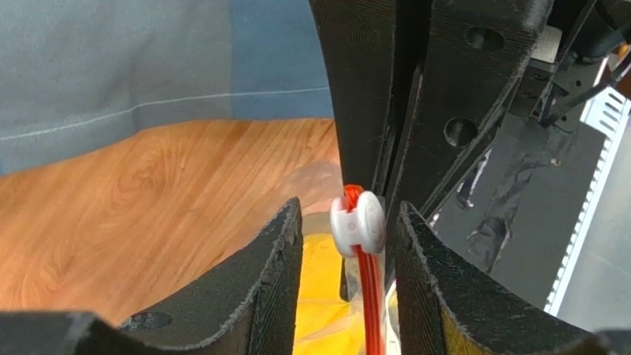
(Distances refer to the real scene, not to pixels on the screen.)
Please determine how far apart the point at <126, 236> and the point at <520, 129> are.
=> around 0.329 m
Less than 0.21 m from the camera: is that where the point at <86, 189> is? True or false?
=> false
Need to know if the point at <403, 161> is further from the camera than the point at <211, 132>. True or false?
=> false
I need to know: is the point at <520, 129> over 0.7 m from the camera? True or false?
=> false
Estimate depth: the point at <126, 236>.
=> around 0.402 m
